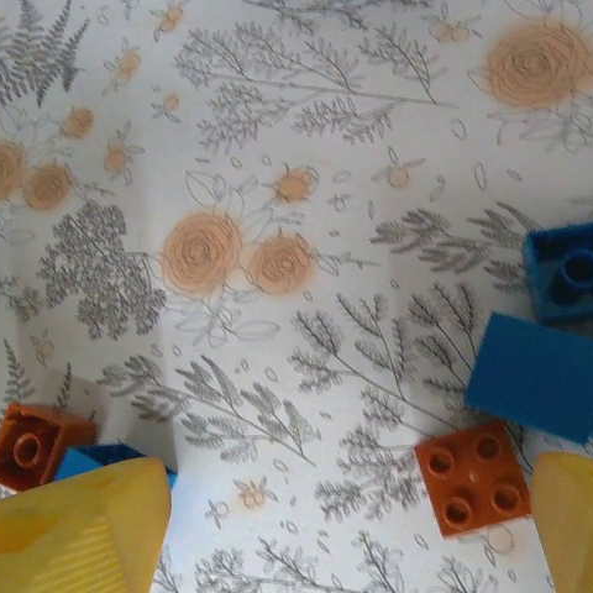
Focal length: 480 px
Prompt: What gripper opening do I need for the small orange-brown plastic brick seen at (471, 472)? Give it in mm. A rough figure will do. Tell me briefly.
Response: The breadth of the small orange-brown plastic brick seen at (471, 472) is about 31 millimetres.

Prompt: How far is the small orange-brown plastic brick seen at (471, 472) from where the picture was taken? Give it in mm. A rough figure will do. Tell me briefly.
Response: The small orange-brown plastic brick seen at (471, 472) sits 160 millimetres from the camera.

